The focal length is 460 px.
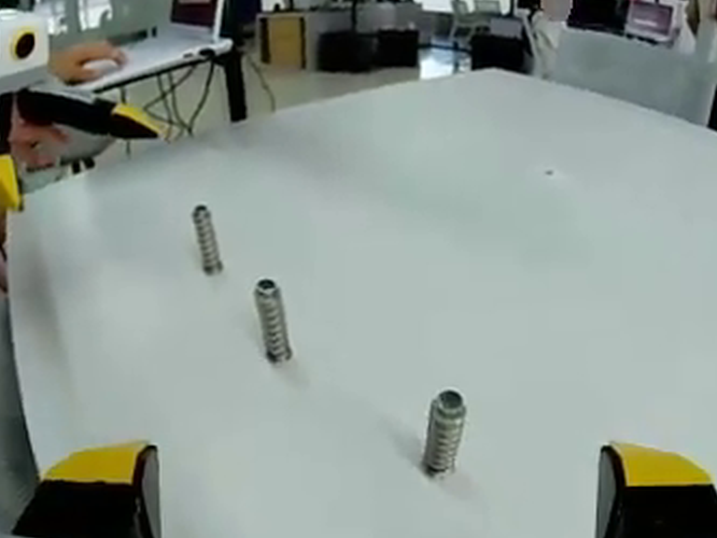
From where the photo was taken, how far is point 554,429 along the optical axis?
0.231 metres

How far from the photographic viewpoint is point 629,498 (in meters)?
0.072

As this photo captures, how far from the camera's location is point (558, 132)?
0.688m

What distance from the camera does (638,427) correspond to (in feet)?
0.734

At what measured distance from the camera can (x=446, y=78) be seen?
3.410 ft

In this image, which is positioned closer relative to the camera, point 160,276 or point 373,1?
point 160,276

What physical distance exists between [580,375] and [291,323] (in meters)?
0.199

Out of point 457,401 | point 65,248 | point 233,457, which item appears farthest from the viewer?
point 65,248

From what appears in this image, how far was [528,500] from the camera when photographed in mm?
196

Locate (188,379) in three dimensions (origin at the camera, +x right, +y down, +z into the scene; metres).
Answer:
(-0.109, 0.071, 0.272)

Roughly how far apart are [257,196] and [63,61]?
351mm

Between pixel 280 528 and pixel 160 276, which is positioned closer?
pixel 280 528

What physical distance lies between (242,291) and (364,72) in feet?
16.485

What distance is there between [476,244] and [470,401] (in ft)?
0.586

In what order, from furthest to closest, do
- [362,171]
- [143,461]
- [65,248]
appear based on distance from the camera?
[362,171], [65,248], [143,461]

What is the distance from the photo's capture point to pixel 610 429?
0.226 meters

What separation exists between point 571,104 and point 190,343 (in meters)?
0.911

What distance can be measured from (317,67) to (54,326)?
5.093 meters

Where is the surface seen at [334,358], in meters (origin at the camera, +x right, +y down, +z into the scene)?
(-0.015, 0.057, 0.288)

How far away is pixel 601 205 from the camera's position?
18.14 inches

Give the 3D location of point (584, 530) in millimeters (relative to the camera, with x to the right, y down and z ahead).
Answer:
(110, 130, 177)

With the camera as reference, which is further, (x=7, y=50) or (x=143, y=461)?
(x=7, y=50)

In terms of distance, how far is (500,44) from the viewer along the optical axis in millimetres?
4301
